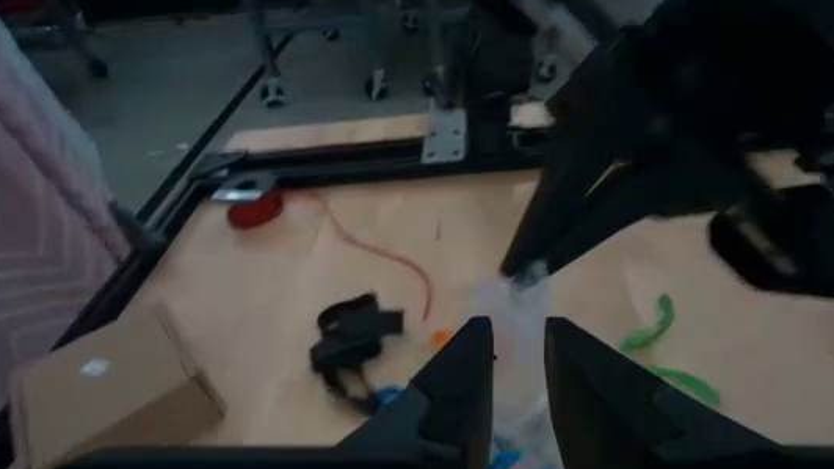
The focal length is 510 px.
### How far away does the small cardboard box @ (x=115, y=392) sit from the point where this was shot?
337 mm

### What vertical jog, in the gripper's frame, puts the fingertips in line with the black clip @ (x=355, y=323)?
139 mm down

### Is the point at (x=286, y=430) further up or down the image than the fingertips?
down

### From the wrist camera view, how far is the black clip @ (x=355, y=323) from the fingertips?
316 mm

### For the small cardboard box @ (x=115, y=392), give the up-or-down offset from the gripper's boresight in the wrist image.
150 mm down

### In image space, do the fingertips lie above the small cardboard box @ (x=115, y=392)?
yes

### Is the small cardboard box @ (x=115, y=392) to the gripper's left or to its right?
left

